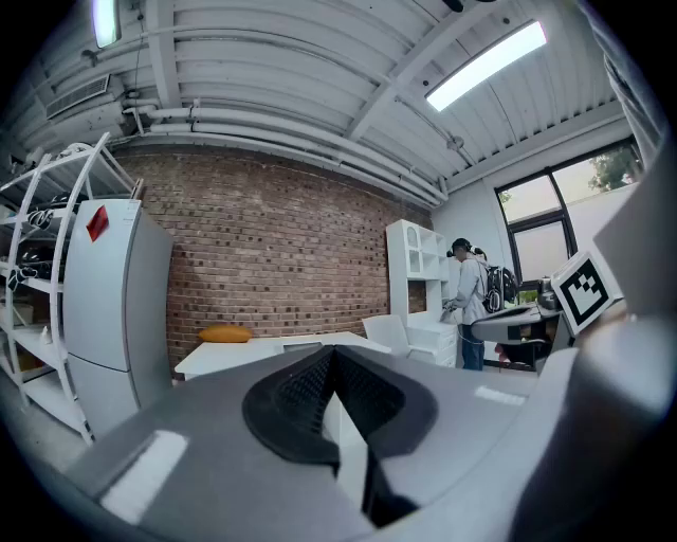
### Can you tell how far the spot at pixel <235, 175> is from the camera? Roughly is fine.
126 centimeters from the camera.

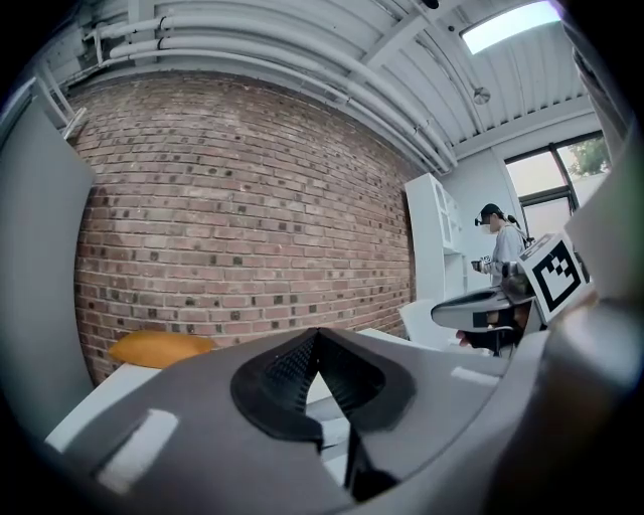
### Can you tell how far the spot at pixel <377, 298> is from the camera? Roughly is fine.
102 centimeters from the camera.

